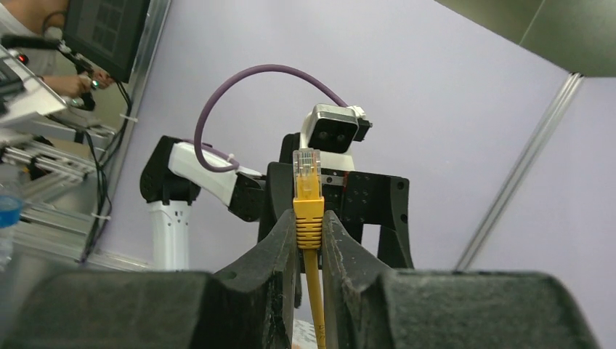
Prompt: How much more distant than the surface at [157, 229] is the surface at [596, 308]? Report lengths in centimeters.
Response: 8.5 cm

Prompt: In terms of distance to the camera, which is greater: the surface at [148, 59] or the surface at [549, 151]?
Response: the surface at [549, 151]

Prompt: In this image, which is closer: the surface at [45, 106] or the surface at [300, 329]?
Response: the surface at [45, 106]

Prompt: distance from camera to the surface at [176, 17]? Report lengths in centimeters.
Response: 68.2 cm

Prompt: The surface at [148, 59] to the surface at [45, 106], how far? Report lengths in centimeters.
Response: 22.5 cm

